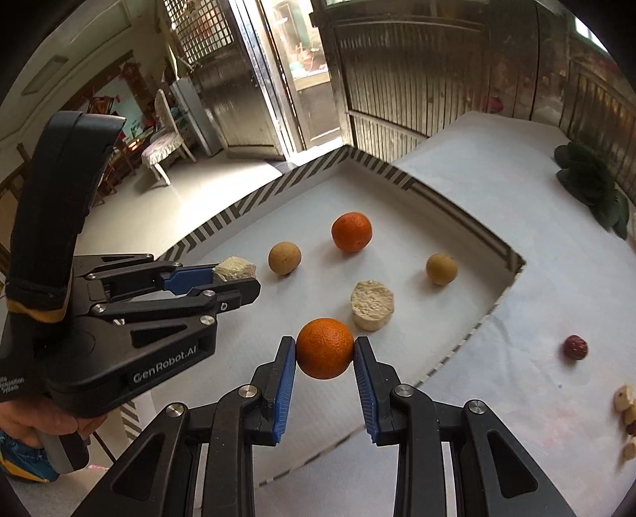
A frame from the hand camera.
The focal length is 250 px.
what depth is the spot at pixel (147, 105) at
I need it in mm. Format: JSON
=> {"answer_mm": 3135}
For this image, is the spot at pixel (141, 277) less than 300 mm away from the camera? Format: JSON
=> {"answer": true}
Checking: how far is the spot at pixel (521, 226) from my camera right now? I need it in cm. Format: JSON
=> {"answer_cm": 19}
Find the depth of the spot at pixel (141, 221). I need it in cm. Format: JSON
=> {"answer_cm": 194}
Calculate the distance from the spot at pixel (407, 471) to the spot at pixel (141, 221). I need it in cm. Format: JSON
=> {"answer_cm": 271}
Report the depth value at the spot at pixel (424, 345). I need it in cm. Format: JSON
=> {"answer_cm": 16}
